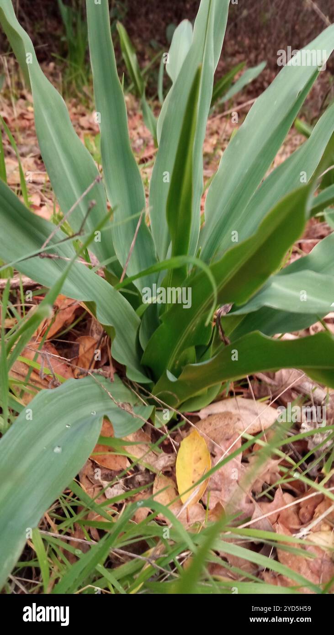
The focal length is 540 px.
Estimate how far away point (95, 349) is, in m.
0.70
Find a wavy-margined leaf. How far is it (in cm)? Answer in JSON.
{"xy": [228, 283], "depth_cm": 47.5}
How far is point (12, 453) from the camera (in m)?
0.46
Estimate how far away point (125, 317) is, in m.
0.60
